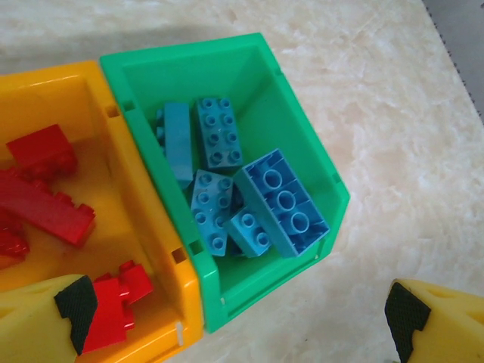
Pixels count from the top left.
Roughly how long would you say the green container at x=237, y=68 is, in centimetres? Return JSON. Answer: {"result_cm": 18.1}
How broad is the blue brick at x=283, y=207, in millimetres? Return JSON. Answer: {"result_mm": 36}
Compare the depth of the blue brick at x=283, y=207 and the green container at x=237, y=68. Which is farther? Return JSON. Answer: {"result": "green container"}
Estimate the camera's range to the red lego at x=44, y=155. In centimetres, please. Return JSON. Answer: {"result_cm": 18.8}
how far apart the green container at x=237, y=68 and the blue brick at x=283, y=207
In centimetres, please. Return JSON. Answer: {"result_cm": 12.1}
